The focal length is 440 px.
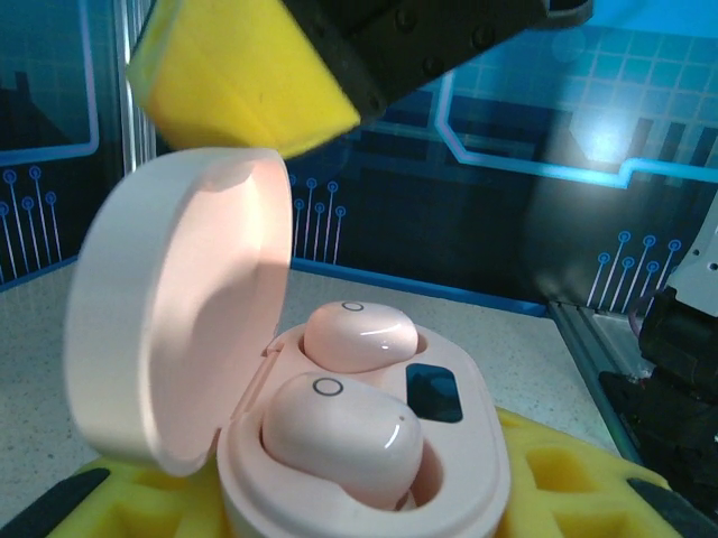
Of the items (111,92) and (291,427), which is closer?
(291,427)

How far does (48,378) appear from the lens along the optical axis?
15.63 inches

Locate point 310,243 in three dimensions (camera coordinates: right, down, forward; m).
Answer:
(-0.086, -0.043, 0.770)

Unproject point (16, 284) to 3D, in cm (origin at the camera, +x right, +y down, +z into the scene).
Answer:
(-45.6, 2.1, 57.4)

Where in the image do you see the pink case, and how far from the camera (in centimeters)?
(477,443), 5.8 centimeters

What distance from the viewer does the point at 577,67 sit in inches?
23.88

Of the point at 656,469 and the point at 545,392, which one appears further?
the point at 545,392

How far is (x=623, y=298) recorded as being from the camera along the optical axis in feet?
2.28

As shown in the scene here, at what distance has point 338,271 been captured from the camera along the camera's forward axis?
75.7 centimetres

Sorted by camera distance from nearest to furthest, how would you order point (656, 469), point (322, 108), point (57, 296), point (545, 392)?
point (322, 108)
point (656, 469)
point (545, 392)
point (57, 296)

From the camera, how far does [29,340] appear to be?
44.5 centimetres

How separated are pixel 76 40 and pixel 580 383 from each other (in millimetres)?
805

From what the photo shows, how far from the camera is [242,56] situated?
88 mm

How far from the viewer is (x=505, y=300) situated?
728 millimetres

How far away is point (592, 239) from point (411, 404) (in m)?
0.71

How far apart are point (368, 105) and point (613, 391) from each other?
0.48 metres

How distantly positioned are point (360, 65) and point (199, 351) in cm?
10.0

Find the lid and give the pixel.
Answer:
[169, 325]

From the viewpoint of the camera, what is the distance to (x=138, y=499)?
55 mm
